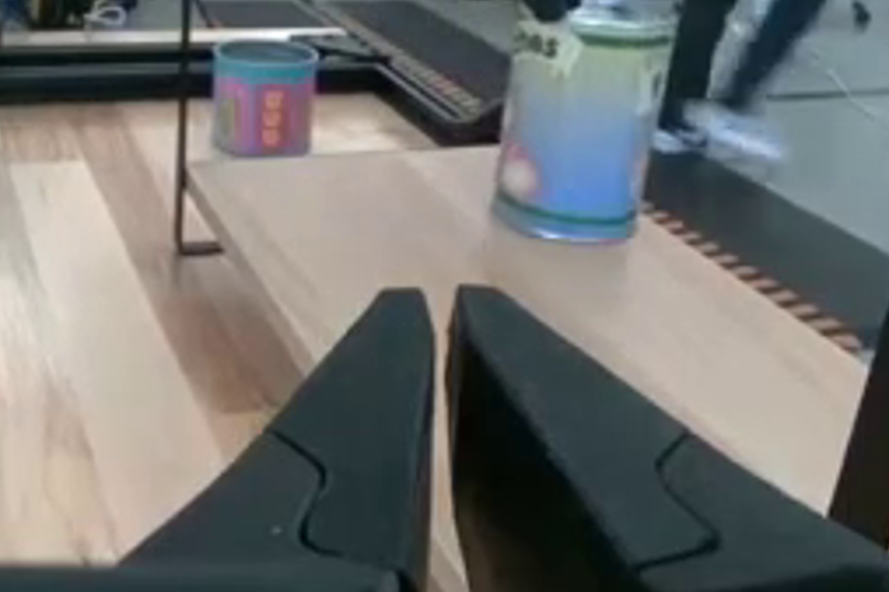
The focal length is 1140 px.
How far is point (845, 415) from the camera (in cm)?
39.6
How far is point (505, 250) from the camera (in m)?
0.495
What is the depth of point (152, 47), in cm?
86.3
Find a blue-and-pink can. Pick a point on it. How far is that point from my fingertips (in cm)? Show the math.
Where the fingertips would meet: pixel (437, 346), depth ≈ 10.9 cm
Blue-and-pink can: pixel (586, 57), depth ≈ 47.9 cm
Ahead = object depth − fingertip depth = 47.9 − 10.9 = 37.0 cm
Right of the fingertips ≈ 9.9 cm
Down from the fingertips ≈ -5.8 cm
Total distance = √(ahead² + right² + down²) = √(37.0² + 9.9² + (-5.8)²) = 38.7 cm
